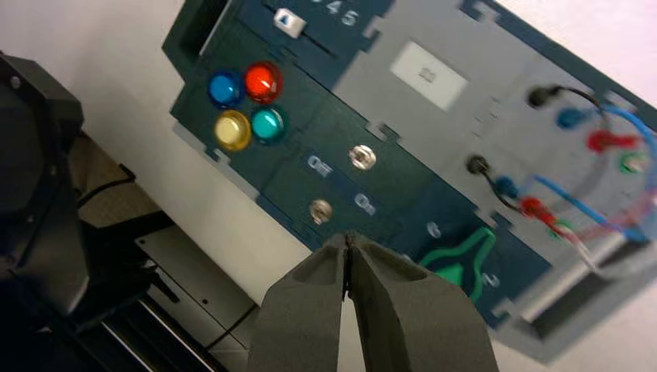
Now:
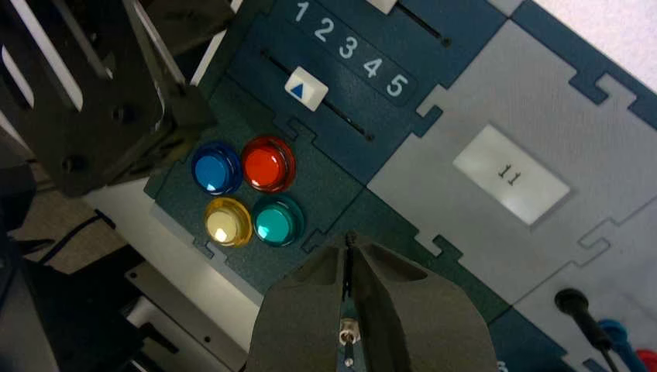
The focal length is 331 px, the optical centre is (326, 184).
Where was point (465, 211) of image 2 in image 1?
[400, 104]
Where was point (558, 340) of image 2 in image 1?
[472, 199]
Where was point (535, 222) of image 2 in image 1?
[448, 108]
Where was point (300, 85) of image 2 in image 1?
[286, 16]
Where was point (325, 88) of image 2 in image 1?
[303, 22]
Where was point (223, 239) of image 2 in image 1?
[228, 141]
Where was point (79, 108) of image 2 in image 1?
out of view
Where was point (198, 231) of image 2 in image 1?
[209, 140]
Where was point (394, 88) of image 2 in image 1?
[347, 19]
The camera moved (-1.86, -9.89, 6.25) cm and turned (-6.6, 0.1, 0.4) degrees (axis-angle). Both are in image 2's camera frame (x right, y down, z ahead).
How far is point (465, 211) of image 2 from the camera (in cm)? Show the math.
In image 1: (400, 104)
Lens distortion: small
Corrected for the turn = (400, 104) rotated by (6.6, -0.1, -0.4) degrees = (401, 62)
Disparity in y = 62 - 211 = -149 px
Pixels from centre = 62 - 184 = -122 px
Depth = (focal length × move down - pixels from centre × move ahead) / disparity = (331 × (-9.89) - (-122) × 6.25) / (-149) = (-3273.59 - (-762.5)) / (-149) = -2511.09 / (-149) = 16.9 cm
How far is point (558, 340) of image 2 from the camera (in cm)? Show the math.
In image 1: (472, 199)
Lens distortion: small
Corrected for the turn = (472, 199) rotated by (6.6, -0.1, -0.4) degrees = (472, 160)
Disparity in y = 160 - 340 = -180 px
Pixels from centre = 160 - 184 = -24 px
Depth = (focal length × move down - pixels from centre × move ahead) / disparity = (331 × (-9.89) - (-24) × 6.25) / (-180) = (-3273.59 - (-150)) / (-180) = -3123.59 / (-180) = 17.4 cm
